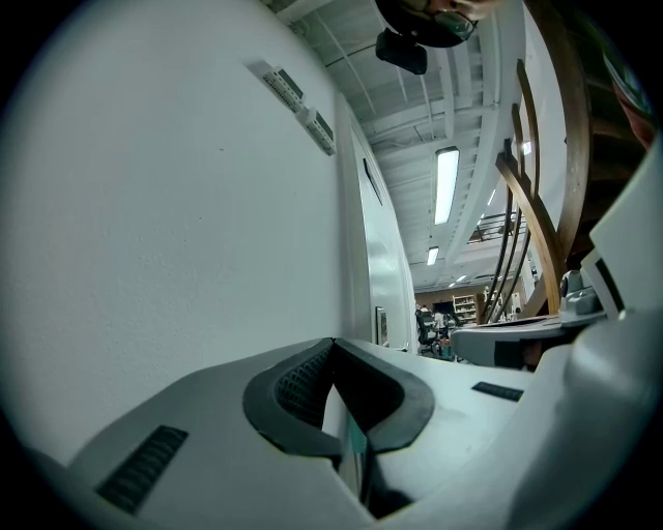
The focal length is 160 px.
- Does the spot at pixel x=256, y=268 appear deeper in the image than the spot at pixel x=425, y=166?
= No
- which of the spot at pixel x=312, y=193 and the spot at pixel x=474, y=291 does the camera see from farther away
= spot at pixel x=474, y=291
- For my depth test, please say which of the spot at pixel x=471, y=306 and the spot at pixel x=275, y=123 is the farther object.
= spot at pixel x=471, y=306
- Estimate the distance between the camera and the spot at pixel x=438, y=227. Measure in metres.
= 2.72
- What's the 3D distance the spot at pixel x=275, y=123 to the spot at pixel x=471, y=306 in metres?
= 7.07
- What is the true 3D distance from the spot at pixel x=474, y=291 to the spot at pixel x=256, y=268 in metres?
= 7.03
